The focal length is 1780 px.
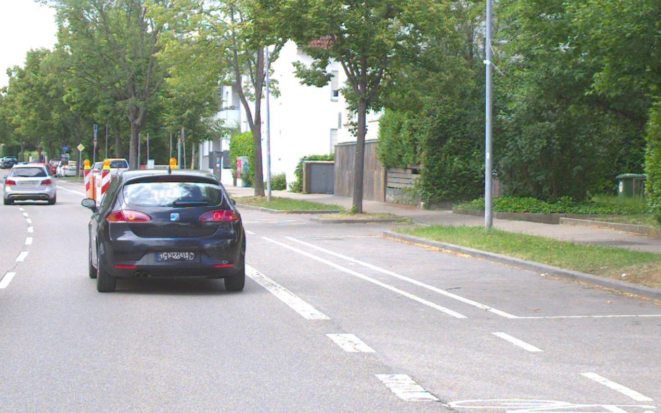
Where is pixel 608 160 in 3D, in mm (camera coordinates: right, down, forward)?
(6960, -1147, 44696)

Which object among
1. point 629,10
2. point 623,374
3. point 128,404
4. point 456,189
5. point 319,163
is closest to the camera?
point 128,404

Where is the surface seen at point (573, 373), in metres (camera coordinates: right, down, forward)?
(1.80, 1.23, 13.28)

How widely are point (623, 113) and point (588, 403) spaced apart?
2805cm

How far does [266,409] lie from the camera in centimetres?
1119

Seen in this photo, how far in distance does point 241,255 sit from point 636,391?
8228 millimetres

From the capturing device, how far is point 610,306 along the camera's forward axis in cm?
1912

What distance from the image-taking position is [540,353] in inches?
574

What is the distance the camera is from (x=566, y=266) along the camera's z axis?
24858mm

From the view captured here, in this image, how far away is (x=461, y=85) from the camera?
4467cm

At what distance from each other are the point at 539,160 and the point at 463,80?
274 cm

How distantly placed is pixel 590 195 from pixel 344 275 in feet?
70.0

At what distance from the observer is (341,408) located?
11.2m

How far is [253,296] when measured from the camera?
20077 millimetres

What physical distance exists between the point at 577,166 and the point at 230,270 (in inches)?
1035

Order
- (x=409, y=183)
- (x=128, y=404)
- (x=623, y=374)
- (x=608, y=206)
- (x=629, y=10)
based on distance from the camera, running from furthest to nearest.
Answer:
1. (x=409, y=183)
2. (x=608, y=206)
3. (x=629, y=10)
4. (x=623, y=374)
5. (x=128, y=404)

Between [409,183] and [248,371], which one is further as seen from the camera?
[409,183]

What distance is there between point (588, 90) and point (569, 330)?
72.9 ft

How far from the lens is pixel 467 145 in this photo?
52300 mm

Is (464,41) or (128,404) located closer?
(128,404)

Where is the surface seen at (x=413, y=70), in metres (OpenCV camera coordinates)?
(2.19, -3.58, 47.19)

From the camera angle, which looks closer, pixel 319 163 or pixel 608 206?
pixel 608 206

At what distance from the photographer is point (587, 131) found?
1776 inches
